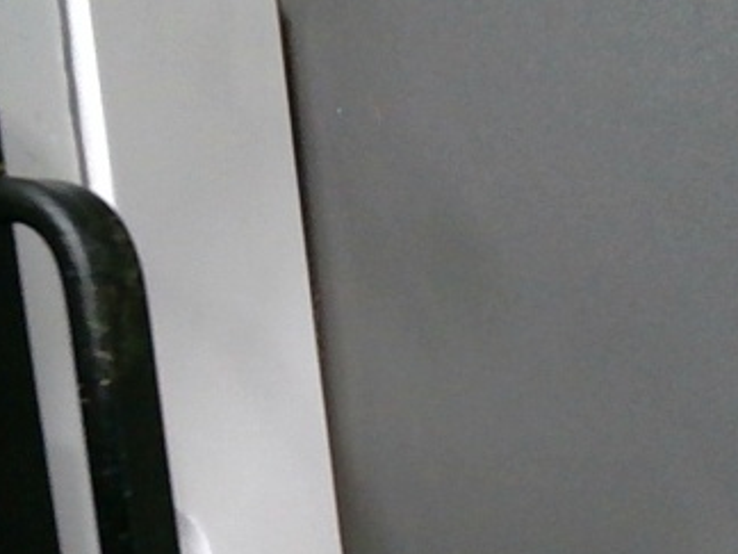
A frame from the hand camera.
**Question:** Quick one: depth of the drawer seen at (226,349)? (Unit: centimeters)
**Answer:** roughly 23.0 cm

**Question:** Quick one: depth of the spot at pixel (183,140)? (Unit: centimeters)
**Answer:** roughly 22.0 cm

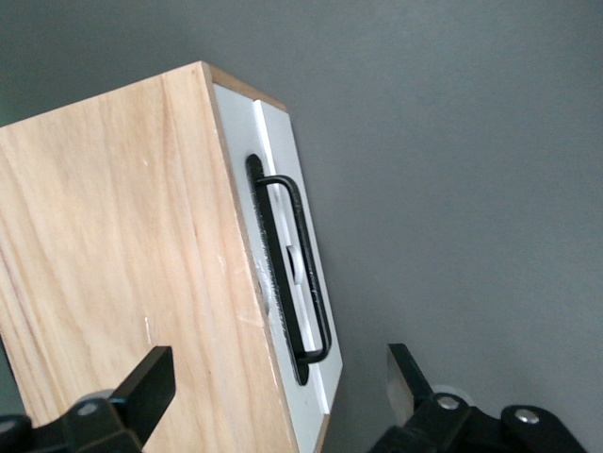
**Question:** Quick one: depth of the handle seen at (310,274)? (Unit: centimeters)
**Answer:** roughly 31.6 cm

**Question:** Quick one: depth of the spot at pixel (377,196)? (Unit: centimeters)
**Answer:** roughly 44.0 cm

